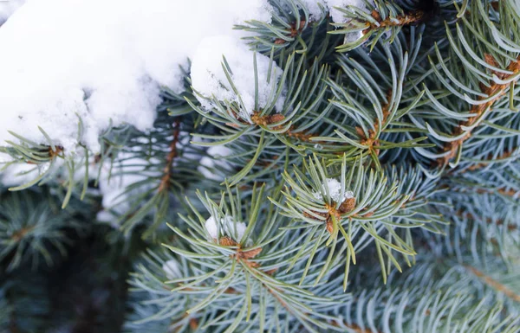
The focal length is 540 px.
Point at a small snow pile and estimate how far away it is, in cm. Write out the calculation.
Location: (239, 74)
Edge pixels: (194, 57), (282, 99)
Size in the image = √((282 - 194)² + (99 - 57)²) = 98 px
True size ≈ 4.0 cm
Depth = focal length · true size / size in the image = 540 · 4.0 / 98 = 22.0 cm
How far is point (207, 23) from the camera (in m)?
0.238
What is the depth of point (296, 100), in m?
0.236
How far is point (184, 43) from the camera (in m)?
0.243
